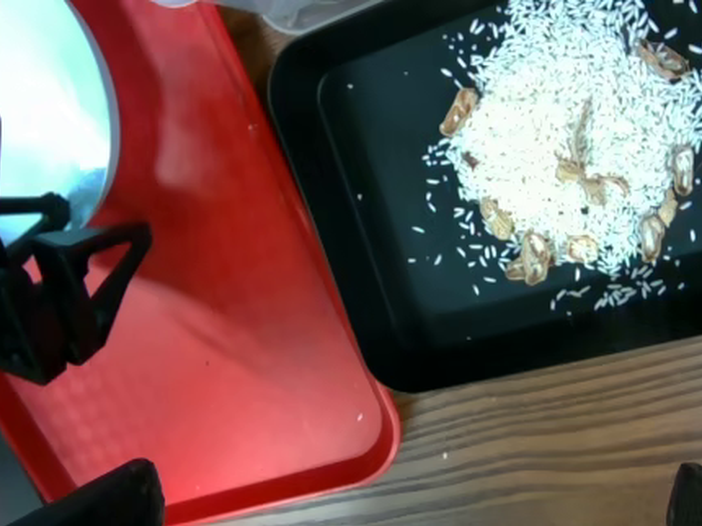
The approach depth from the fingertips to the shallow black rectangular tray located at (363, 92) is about 226 mm.
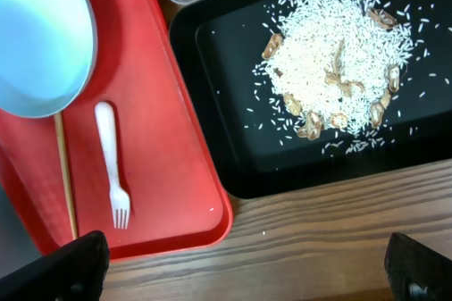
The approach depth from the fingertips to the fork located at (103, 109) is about 235 mm.
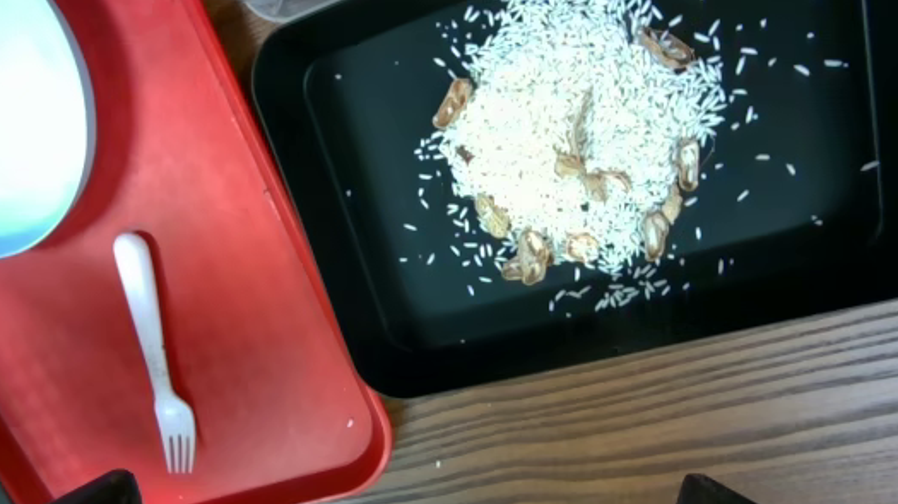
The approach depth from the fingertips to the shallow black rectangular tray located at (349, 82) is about 226 mm.
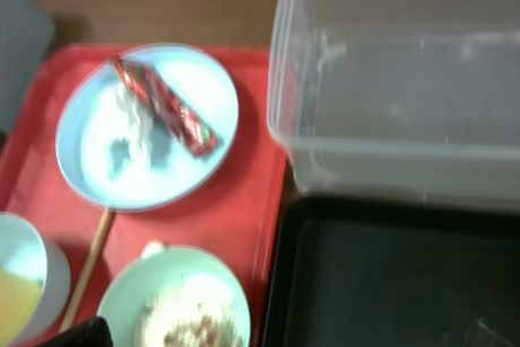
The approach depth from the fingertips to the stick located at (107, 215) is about 239 mm.
